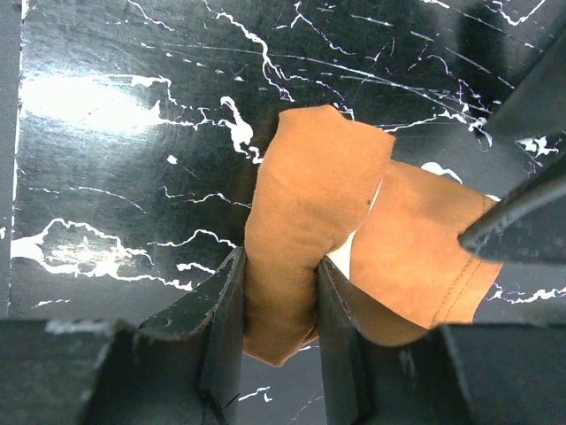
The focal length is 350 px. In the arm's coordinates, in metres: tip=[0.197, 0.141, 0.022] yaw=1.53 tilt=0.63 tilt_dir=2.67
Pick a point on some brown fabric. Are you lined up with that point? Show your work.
Brown fabric: pixel (325, 166)
Going straight down, the gripper lands at: (282, 261)
Offset right in the image: about 0.010 m
Offset up in the image: about 0.043 m
Image right, in the arm's axes = (cos(yaw), sin(yaw)) = (cos(1.53), sin(1.53)) = (0.041, 0.999)
Image up, in the arm's axes = (-sin(yaw), cos(yaw)) = (-0.999, 0.041)
Move = offset right * image right + offset up * image up = 0.010 * (0.041, 0.999) + 0.043 * (-0.999, 0.041) = (-0.043, 0.012) m
New position = tip + move = (0.197, 0.141) + (-0.043, 0.012) = (0.154, 0.153) m
Distance to move = sqrt((-0.043)^2 + 0.012^2) = 0.045 m
Lined up (within 0.02 m)? 0.045 >= 0.02, so no
